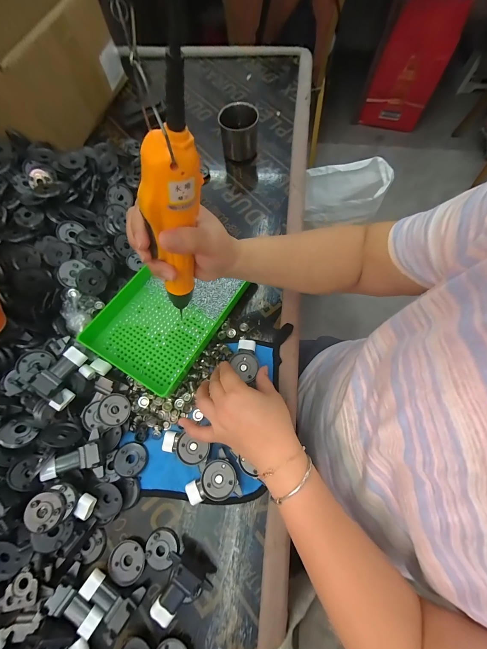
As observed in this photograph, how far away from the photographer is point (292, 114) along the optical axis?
23.49 inches

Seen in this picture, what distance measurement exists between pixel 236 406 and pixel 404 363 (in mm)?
180

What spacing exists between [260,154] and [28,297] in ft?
1.671

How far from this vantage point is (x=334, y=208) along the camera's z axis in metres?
0.645

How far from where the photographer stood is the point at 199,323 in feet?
1.277

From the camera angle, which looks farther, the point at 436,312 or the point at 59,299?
the point at 59,299

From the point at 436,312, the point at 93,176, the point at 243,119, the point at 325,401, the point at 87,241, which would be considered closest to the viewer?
the point at 436,312

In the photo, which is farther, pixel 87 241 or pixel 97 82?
pixel 97 82

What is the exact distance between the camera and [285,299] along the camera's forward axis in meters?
0.420

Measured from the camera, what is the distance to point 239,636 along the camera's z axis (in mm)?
285

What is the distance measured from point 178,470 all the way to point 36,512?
0.156m

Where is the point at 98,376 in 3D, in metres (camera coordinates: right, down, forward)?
(-0.204, 0.074, 0.361)

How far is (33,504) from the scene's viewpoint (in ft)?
0.950

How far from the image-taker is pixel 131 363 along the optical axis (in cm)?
36.3

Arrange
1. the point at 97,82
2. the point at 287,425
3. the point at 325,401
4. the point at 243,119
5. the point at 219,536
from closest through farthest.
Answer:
the point at 287,425 < the point at 219,536 < the point at 325,401 < the point at 243,119 < the point at 97,82

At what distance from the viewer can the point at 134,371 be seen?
35.9 centimetres

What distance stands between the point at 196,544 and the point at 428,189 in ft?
7.327

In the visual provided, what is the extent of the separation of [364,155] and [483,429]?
7.271 feet

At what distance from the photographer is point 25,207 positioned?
0.412 m

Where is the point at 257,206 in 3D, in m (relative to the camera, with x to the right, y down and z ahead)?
(0.027, -0.225, 0.491)

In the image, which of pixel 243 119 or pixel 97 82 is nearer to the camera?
pixel 243 119

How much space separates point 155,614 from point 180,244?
39.6cm

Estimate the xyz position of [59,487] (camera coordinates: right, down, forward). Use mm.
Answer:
(-220, 195, 305)
